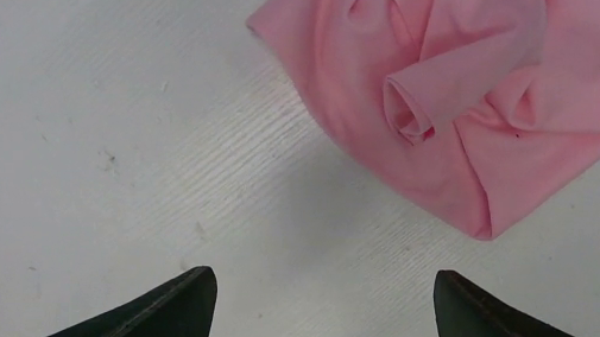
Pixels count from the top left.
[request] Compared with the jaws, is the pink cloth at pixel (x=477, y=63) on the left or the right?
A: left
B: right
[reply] B
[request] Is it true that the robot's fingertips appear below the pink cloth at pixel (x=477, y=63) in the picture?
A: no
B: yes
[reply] B
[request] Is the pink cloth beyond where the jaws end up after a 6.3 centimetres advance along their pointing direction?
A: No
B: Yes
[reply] B
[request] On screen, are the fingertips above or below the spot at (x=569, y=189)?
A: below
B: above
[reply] A
